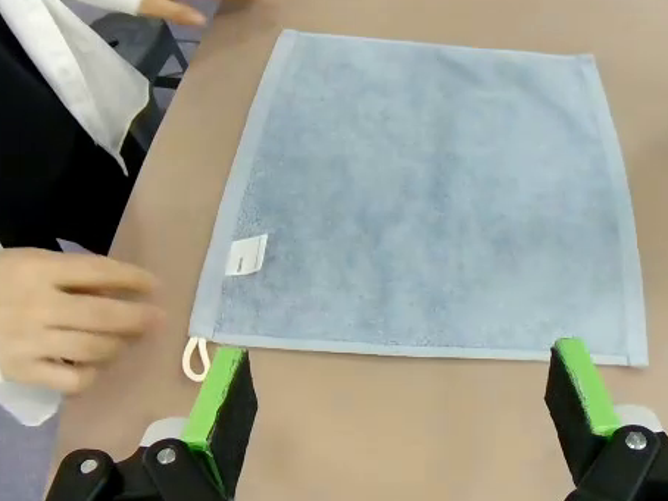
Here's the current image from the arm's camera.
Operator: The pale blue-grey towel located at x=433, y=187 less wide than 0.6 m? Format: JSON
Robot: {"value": true}
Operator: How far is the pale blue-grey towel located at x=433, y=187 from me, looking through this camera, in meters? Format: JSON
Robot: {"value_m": 0.445}
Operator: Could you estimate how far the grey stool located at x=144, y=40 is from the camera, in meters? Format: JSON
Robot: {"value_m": 1.226}
